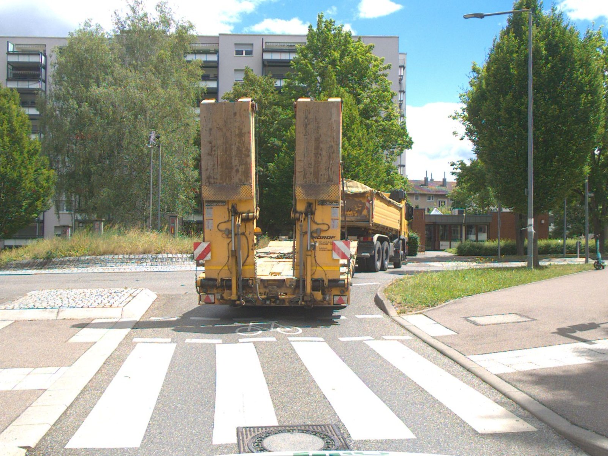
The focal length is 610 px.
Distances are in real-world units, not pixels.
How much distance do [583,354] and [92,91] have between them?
44119 mm

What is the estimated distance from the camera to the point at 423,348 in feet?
26.1

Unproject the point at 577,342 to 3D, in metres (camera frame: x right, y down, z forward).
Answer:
(3.36, 1.35, 7.52)

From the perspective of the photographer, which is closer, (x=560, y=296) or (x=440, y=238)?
(x=560, y=296)

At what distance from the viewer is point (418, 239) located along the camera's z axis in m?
48.4

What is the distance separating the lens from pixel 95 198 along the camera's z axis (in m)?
50.1

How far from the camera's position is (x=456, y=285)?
13.7 meters

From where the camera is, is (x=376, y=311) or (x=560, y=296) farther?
(x=560, y=296)

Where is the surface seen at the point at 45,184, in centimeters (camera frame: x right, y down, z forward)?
(-1619, -263, 3856)

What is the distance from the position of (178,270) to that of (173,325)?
10577 millimetres

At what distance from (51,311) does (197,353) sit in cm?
372

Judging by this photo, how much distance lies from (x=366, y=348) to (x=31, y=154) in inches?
1415

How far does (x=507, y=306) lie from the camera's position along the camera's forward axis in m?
10.7

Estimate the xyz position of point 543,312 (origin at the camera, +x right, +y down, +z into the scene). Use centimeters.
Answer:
(389, 131, 991)

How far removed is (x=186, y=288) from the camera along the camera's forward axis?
598 inches

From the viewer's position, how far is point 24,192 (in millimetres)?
37447

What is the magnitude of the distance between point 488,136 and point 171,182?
28.0 meters

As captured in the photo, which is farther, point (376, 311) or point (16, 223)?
point (16, 223)

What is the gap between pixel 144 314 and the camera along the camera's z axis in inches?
418

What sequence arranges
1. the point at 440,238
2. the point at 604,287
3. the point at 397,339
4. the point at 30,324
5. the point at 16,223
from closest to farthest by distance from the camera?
the point at 397,339 → the point at 30,324 → the point at 604,287 → the point at 16,223 → the point at 440,238

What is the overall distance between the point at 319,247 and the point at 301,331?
1322 mm

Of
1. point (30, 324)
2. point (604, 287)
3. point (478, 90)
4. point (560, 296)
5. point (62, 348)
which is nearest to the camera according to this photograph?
point (62, 348)

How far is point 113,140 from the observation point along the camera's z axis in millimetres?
44188
